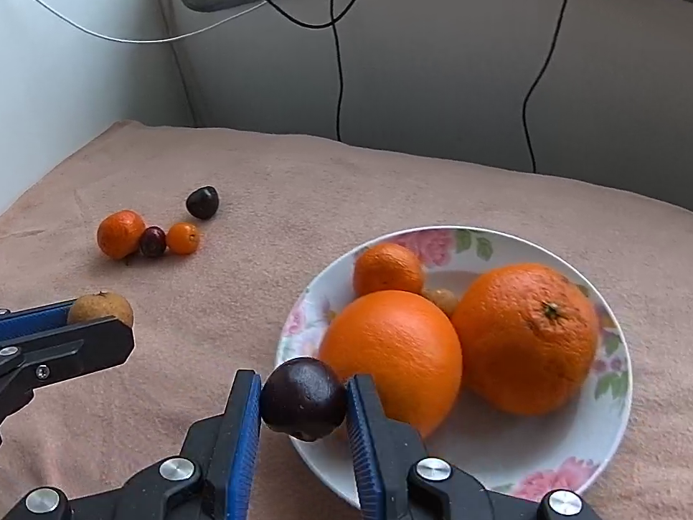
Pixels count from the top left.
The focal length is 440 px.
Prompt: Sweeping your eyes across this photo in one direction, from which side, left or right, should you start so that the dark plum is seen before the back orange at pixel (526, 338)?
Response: Left.

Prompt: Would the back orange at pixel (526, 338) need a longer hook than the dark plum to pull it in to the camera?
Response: Yes.

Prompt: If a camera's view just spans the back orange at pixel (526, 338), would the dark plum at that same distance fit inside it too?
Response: Yes.

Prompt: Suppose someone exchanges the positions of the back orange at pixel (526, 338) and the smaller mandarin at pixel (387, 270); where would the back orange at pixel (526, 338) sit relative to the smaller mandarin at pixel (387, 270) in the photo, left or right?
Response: Left.

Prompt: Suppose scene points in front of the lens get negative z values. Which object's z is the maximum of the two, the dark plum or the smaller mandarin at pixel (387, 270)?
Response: The dark plum.

